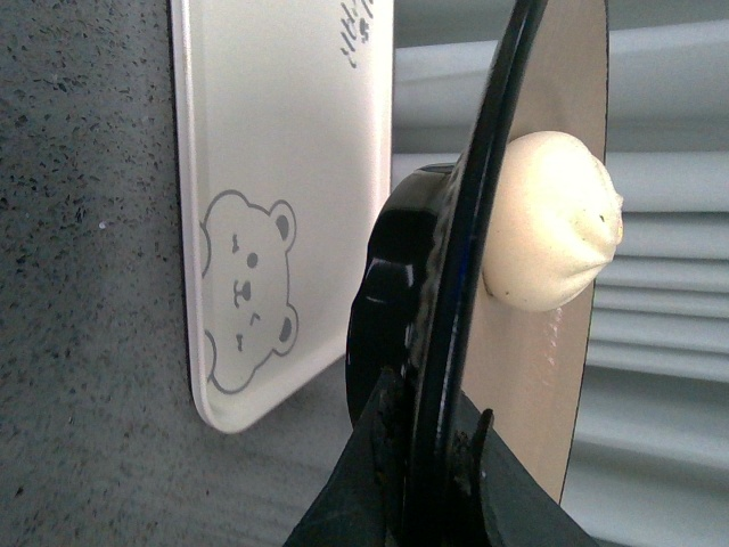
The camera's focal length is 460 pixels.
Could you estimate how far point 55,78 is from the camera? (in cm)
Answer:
~15.3 centimetres
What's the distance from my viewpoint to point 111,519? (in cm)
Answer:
~18.5 centimetres
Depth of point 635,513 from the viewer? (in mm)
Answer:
~448 millimetres
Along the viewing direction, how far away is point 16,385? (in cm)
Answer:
~14.7 centimetres
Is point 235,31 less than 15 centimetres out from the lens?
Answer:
no
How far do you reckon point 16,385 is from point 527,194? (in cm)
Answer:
~17.3 centimetres
